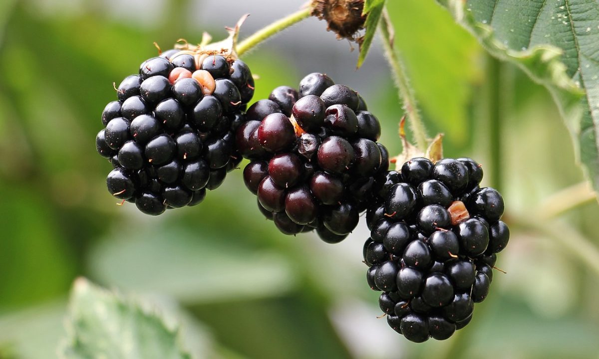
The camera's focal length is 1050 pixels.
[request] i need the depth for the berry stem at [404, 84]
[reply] Roughly 0.151 metres
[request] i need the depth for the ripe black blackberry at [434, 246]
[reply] Roughly 0.132 metres
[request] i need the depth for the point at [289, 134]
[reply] Roughly 0.137 metres
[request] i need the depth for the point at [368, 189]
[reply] Roughly 0.140 metres
